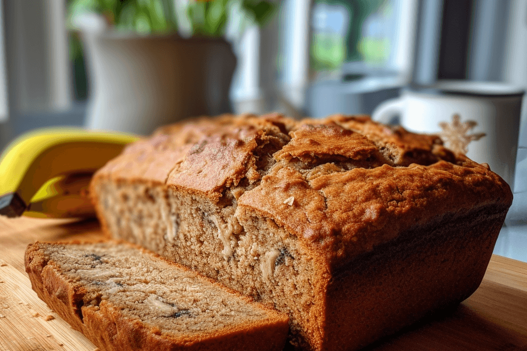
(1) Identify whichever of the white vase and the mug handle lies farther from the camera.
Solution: white vase
